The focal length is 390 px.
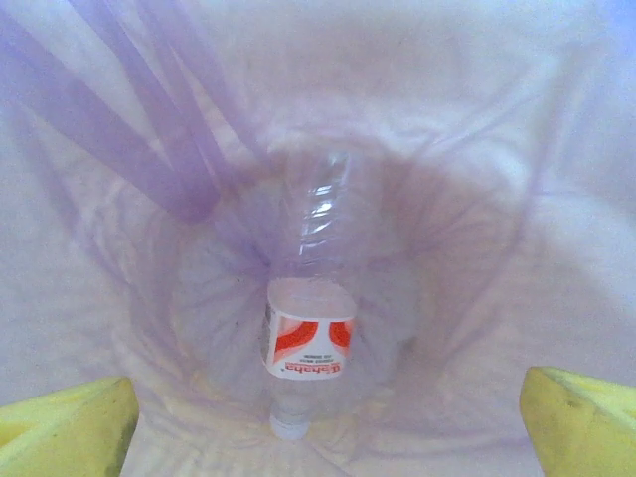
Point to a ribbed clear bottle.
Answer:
(306, 344)

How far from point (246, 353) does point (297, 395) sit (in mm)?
58

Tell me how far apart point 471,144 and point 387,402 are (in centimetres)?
21.4

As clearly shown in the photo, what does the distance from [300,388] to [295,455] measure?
4.6cm

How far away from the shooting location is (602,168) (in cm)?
14.0

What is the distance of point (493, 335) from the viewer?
0.781 feet

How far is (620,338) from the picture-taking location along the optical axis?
0.496ft

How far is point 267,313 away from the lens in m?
0.268

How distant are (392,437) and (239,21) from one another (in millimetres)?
260

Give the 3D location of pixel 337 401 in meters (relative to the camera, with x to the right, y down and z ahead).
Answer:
(0.014, 0.140, 0.332)

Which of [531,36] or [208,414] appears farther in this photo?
[208,414]

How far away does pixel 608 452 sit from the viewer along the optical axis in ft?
0.216

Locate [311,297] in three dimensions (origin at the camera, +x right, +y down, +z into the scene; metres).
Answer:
(-0.006, 0.040, 0.264)

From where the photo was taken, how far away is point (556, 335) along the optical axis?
0.187 meters

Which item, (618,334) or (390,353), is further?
(390,353)

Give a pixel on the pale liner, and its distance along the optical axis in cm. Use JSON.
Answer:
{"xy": [477, 149], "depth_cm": 19.2}

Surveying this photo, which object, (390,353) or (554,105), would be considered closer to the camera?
(554,105)

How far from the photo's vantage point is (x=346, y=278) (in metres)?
0.296

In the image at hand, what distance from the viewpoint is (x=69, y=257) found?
6.88 inches
